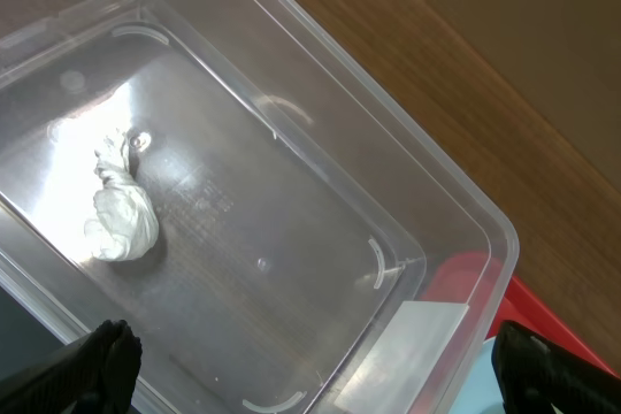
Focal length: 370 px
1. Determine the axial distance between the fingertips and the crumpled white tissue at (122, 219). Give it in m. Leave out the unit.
0.113
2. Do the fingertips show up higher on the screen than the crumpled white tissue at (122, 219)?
no
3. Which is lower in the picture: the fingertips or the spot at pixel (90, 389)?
the spot at pixel (90, 389)
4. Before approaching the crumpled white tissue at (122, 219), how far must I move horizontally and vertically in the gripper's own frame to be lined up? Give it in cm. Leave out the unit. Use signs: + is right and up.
(-10.8, -2.5)
